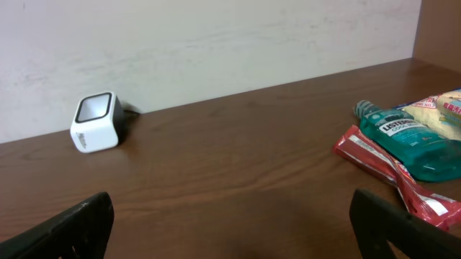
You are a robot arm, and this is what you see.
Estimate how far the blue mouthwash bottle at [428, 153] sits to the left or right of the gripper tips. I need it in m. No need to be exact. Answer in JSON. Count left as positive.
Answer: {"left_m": -0.23}
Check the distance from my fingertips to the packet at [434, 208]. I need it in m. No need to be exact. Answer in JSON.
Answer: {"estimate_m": 0.23}
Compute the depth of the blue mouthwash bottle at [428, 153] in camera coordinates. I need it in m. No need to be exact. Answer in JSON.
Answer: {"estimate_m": 0.27}
